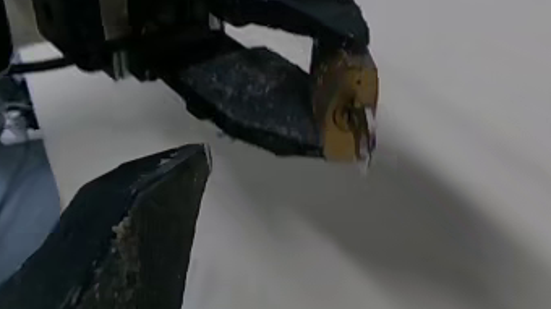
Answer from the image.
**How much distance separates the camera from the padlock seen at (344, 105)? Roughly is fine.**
Close to 5 inches.

